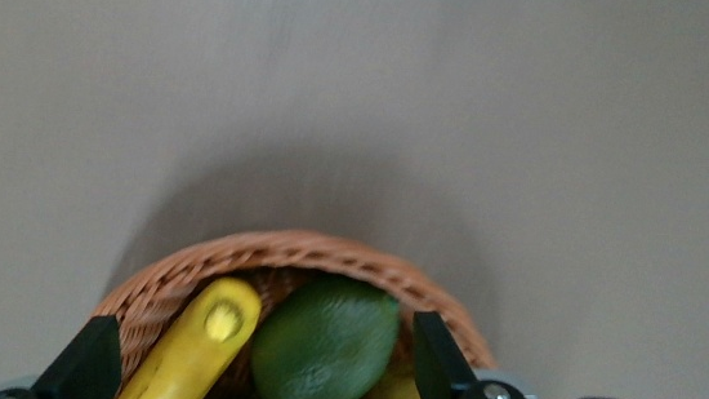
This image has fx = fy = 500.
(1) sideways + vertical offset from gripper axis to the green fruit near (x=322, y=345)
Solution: right: 2.3 cm, then down: 4.8 cm
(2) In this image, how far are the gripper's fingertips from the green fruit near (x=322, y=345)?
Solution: 8.7 cm
